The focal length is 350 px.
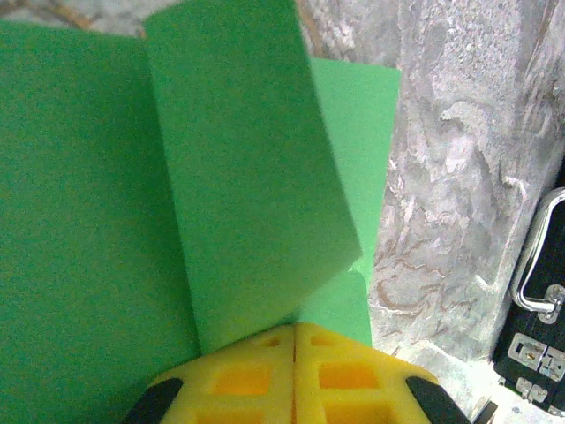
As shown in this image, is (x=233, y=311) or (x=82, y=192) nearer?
(x=82, y=192)

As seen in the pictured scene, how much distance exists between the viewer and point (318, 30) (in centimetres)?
6.9

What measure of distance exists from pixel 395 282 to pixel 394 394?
75 millimetres

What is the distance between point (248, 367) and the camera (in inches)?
2.74

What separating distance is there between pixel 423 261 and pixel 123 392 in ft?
0.386

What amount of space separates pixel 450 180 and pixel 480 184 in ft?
0.120

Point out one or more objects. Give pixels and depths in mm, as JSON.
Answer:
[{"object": "metal handle", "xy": [530, 257], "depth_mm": 274}, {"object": "dart", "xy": [248, 177], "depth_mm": 65}, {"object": "black case", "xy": [538, 345], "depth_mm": 301}]

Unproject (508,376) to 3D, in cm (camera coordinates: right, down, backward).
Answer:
(21.0, 15.5, -32.4)

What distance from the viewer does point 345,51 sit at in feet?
0.247

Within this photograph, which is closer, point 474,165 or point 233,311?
point 233,311

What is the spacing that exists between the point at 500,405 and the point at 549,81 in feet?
1.399

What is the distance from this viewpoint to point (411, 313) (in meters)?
0.151

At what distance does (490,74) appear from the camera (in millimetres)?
132

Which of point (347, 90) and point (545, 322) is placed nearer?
point (347, 90)

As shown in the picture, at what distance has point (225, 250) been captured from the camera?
2.66 inches

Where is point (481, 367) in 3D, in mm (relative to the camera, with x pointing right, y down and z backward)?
(180, 143, -316)

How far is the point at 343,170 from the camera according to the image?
0.085 m

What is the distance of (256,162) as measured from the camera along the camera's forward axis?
0.065 meters
